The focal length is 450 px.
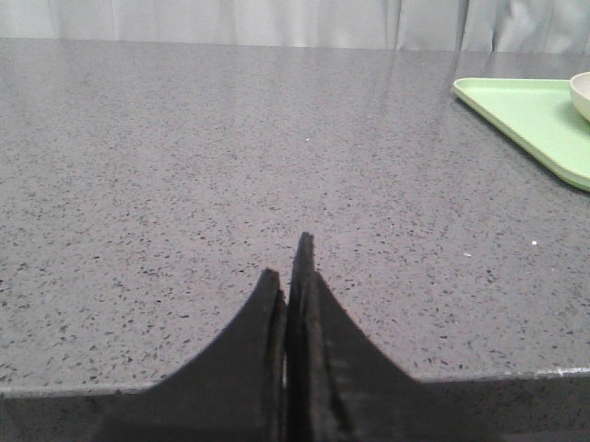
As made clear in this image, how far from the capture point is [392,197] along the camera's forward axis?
0.297 meters

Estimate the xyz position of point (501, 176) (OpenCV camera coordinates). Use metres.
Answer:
(0.150, -0.018, 0.333)

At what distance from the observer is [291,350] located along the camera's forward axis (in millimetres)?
104

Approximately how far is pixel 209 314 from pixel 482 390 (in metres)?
0.115

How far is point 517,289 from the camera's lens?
8.72 inches

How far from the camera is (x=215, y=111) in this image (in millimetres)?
434

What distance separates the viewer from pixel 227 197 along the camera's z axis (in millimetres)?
290

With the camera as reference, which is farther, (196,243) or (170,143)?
(170,143)

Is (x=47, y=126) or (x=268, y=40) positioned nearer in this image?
(x=47, y=126)

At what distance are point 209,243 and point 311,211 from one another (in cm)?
6.7

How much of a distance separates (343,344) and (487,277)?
172 millimetres

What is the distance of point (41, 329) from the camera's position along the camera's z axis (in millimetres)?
188

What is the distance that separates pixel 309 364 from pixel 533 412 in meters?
0.148

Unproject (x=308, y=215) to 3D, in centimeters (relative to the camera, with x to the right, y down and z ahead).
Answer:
(0.8, 0.9, 27.4)

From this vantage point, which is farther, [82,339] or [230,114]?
[230,114]

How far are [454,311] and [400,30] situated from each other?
61.7cm

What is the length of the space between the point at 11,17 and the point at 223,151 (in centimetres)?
54.4

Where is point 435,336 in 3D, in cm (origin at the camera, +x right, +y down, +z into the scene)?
(5.9, 5.8, 19.2)

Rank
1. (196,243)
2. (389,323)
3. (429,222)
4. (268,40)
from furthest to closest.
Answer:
(268,40) → (429,222) → (196,243) → (389,323)

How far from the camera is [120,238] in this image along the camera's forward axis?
24.7 centimetres

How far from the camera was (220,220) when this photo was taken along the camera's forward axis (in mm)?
266

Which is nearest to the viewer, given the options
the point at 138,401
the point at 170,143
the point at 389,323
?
the point at 138,401

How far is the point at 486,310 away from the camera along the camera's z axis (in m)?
0.207
